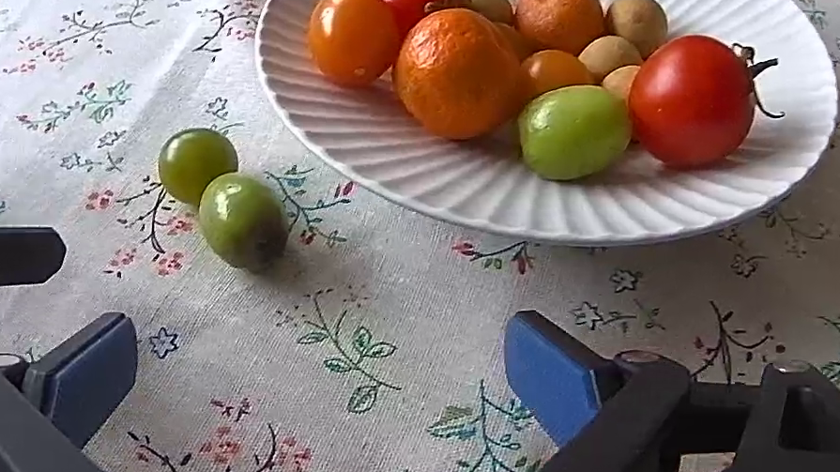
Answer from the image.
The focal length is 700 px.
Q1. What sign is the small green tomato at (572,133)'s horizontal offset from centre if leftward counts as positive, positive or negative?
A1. negative

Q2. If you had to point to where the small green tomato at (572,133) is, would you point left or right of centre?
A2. right

